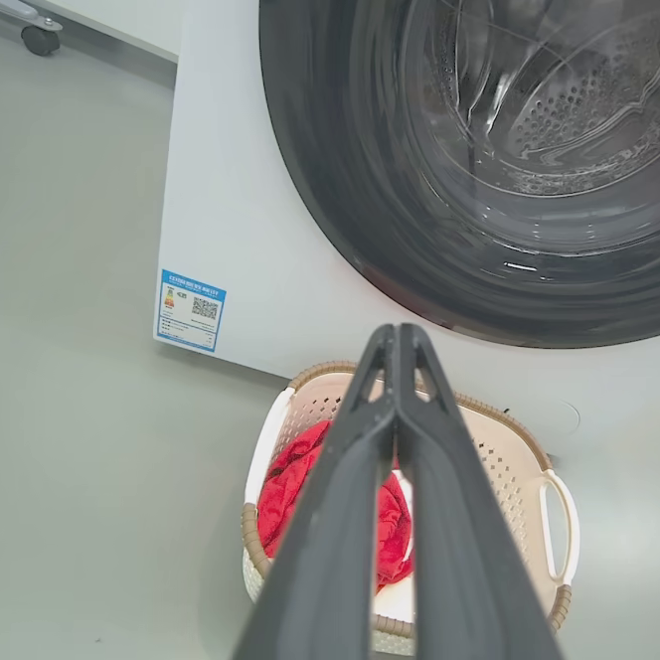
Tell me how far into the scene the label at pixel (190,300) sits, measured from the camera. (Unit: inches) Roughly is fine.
21 in
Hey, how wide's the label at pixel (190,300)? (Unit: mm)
69 mm
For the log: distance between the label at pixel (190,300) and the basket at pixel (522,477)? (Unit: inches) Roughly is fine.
16 in
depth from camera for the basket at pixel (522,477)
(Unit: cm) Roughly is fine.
54 cm
